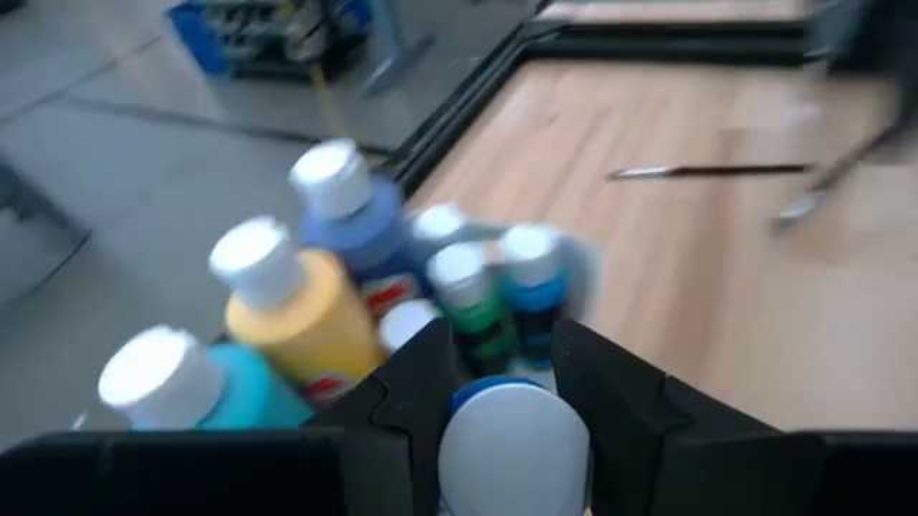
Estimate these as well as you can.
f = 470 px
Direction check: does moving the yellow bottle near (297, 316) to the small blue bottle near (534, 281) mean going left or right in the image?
Right.
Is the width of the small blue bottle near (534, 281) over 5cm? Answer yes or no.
No.
